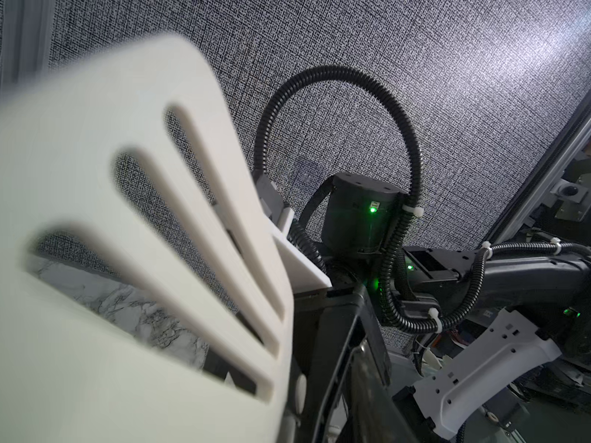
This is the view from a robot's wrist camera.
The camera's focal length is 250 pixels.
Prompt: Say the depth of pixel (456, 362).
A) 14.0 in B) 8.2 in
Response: A) 14.0 in

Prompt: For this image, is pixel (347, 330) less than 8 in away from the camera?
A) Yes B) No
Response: A) Yes

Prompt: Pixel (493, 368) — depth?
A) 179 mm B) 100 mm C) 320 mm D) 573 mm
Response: C) 320 mm

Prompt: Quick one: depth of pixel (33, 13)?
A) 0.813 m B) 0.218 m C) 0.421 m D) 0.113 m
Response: C) 0.421 m

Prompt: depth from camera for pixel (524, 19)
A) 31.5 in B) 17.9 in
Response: B) 17.9 in

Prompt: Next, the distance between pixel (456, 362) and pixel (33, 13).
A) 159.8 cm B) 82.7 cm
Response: B) 82.7 cm

